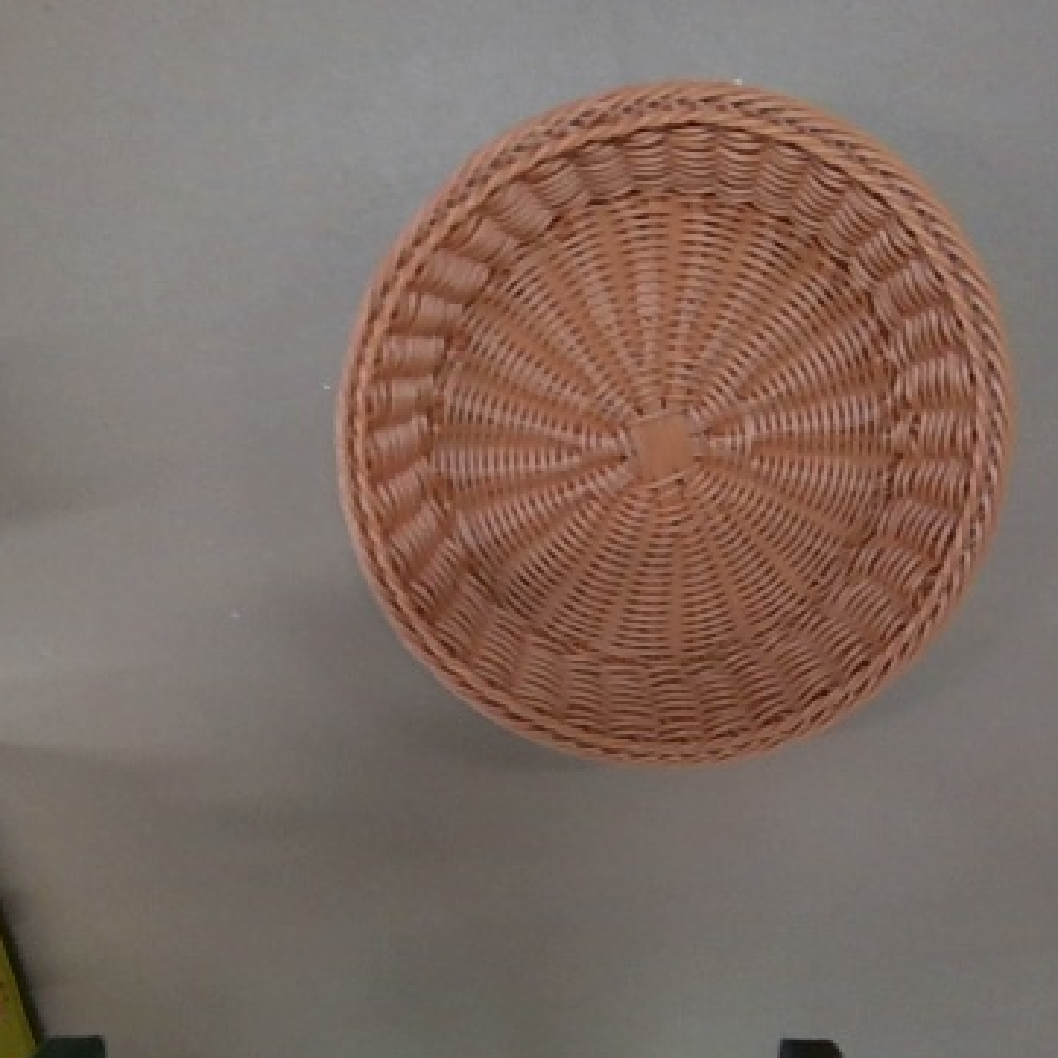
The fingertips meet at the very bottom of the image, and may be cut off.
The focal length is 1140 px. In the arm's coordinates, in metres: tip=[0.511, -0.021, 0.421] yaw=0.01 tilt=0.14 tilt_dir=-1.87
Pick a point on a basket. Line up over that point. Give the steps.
Basket: pixel (676, 393)
Going straight down, the gripper lands at: (542, 552)
Gap right in the picture ≈ 0.063 m
Gap up in the picture ≈ 0.074 m
Picture right, in the arm's axes = (cos(yaw), sin(yaw)) = (cos(0.01), sin(0.01)) = (1.000, 0.010)
Picture up, in the arm's axes = (-sin(yaw), cos(yaw)) = (-0.010, 1.000)
Move = gap right × picture right + gap up × picture up = 0.063 × (1.000, 0.010) + 0.074 × (-0.010, 1.000) = (0.062, 0.075) m
Goal = tip + move = (0.511, -0.021) + (0.062, 0.075) = (0.573, 0.054) m
Length of the move = √(0.062² + 0.075²) = 0.097 m
Lined up already (within 0.02 m)? 0.097 ≥ 0.02, so no
